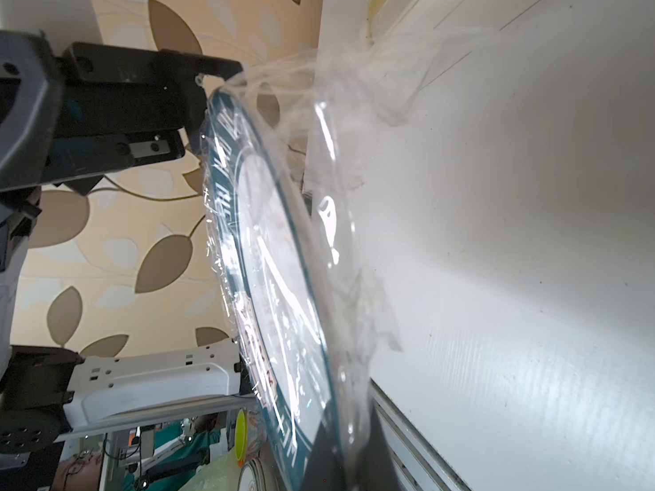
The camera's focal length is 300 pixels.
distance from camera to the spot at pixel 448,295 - 277 mm
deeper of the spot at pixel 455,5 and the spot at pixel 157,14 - the spot at pixel 157,14
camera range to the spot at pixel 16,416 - 357 mm
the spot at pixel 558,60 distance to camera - 201 mm
